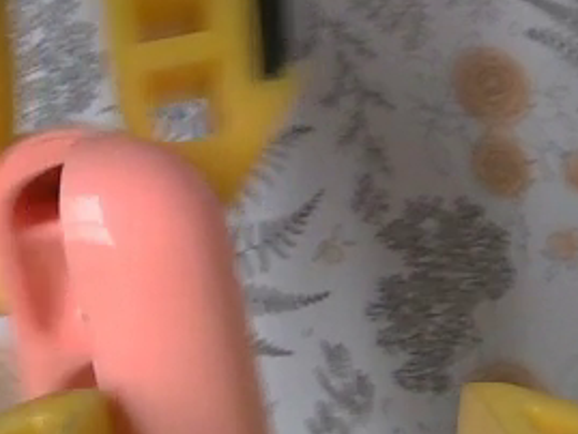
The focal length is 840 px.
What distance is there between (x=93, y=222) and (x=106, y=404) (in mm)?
20

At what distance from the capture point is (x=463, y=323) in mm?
347

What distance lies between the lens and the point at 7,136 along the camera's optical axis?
11.4 centimetres

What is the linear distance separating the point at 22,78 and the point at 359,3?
0.16 metres

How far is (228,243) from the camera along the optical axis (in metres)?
0.10

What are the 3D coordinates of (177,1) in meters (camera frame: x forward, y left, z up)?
(0.109, 0.015, 0.029)

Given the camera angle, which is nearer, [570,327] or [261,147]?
[261,147]

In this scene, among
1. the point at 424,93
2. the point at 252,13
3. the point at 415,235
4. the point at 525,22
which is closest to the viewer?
the point at 252,13

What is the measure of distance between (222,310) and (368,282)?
9.95 inches

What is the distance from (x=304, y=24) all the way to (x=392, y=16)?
44 millimetres

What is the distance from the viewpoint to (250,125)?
4.51 inches

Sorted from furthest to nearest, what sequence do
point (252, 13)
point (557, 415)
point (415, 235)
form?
point (415, 235), point (252, 13), point (557, 415)

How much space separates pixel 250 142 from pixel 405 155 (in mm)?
259

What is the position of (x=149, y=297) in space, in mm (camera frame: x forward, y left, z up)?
(92, 15, -8)

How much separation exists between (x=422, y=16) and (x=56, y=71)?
0.565 feet

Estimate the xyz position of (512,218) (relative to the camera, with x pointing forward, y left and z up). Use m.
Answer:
(0.368, -0.097, 0.000)

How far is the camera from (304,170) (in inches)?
13.96

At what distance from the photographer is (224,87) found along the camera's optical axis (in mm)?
112

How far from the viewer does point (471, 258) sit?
35.8cm

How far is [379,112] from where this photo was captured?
0.37 meters

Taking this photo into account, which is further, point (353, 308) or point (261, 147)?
point (353, 308)

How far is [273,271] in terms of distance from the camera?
1.108 feet

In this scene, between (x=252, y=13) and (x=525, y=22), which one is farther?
(x=525, y=22)
